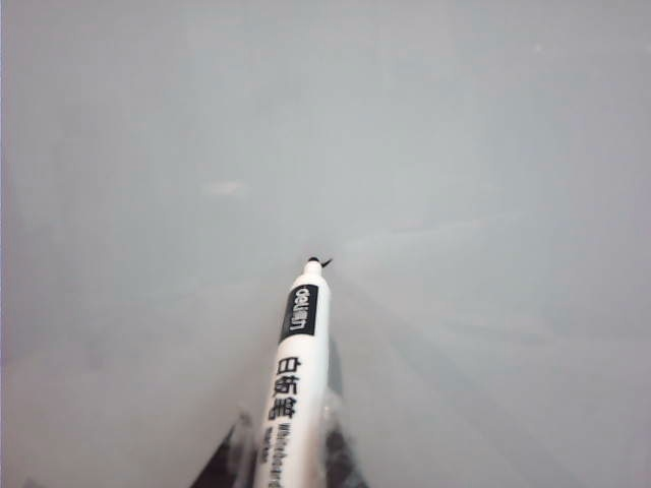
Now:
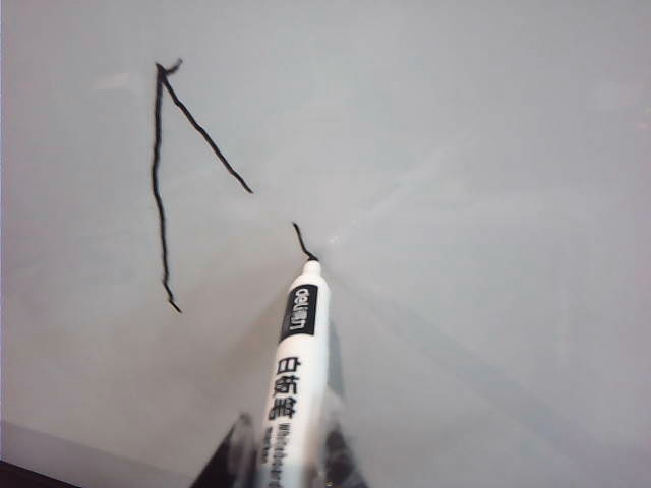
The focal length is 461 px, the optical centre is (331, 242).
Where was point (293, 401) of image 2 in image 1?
moved
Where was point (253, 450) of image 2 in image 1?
on the gripper
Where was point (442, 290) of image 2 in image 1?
out of view
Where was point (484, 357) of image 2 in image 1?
out of view
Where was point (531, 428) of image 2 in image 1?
out of view
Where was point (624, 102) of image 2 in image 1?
out of view
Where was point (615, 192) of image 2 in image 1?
out of view
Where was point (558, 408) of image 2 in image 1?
out of view
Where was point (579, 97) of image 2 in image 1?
out of view
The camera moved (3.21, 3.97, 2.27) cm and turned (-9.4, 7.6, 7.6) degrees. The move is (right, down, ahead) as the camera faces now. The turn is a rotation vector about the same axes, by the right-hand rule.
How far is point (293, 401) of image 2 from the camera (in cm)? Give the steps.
In image 1: it moved, so can't triangulate
Depth: about 11.1 cm
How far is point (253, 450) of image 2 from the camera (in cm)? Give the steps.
In image 1: it moves with the camera, so can't triangulate
Depth: about 8.5 cm
